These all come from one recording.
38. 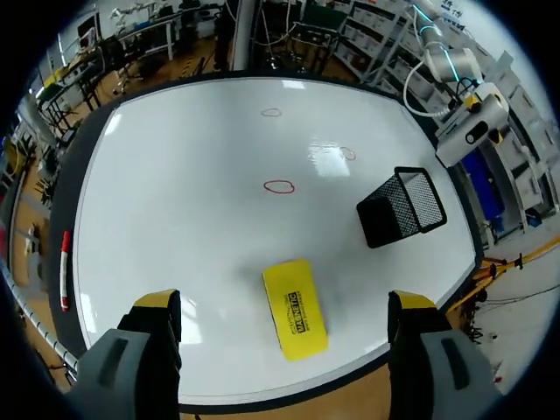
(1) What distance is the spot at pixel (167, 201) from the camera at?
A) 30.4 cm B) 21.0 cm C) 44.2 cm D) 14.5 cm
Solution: B) 21.0 cm
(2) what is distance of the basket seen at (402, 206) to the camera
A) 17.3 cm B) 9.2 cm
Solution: A) 17.3 cm
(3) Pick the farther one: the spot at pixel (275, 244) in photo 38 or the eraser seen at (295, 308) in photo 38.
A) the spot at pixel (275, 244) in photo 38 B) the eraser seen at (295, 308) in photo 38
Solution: A) the spot at pixel (275, 244) in photo 38
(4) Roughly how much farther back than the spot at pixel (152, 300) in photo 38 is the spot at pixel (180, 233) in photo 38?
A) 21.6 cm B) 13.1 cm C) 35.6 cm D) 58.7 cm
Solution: B) 13.1 cm
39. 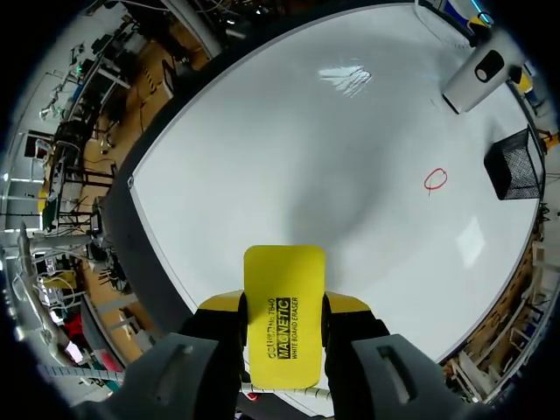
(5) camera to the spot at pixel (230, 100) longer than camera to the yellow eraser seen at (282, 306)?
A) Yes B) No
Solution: A) Yes
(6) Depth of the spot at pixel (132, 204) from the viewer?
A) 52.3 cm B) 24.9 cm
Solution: B) 24.9 cm
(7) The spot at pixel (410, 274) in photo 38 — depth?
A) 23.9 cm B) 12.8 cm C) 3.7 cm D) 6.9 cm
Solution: A) 23.9 cm
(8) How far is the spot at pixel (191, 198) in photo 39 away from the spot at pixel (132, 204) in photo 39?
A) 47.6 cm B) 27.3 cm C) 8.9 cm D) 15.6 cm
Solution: D) 15.6 cm
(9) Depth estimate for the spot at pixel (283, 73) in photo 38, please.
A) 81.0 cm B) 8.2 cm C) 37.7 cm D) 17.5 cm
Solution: C) 37.7 cm
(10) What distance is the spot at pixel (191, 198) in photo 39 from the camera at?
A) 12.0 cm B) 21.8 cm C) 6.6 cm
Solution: B) 21.8 cm
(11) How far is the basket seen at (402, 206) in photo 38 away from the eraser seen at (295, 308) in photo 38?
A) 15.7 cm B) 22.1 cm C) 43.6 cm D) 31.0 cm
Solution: A) 15.7 cm
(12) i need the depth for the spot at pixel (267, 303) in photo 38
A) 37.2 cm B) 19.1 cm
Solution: B) 19.1 cm
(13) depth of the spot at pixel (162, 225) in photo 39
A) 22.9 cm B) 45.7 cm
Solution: A) 22.9 cm
